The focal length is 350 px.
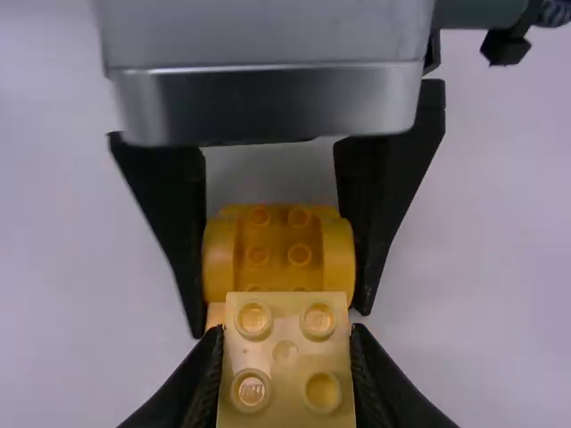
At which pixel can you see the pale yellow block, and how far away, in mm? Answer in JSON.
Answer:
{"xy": [285, 357], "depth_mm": 86}

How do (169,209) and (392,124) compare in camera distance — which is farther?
(169,209)

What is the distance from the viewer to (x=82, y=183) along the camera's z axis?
0.177 metres

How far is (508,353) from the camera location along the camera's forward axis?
14.6cm

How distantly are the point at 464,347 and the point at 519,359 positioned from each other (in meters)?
0.023

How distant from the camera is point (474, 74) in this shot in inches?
9.03

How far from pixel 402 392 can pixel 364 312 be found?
88 millimetres

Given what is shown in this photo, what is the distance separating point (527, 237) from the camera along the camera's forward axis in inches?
6.80

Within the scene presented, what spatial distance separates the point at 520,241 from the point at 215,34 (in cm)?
17.5

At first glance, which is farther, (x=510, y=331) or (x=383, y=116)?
(x=510, y=331)

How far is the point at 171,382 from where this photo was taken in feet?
0.213

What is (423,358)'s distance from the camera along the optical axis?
0.471 ft

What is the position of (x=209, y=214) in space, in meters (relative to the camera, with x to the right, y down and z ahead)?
(-0.038, -0.002, 0.172)

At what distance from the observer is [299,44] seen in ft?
0.210

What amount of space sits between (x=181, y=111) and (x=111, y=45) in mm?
16

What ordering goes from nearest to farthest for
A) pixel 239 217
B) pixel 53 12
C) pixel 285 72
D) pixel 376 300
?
pixel 285 72 → pixel 239 217 → pixel 376 300 → pixel 53 12

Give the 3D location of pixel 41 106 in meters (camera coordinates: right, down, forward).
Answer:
(-0.142, -0.065, 0.201)

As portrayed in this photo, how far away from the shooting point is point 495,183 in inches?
7.40
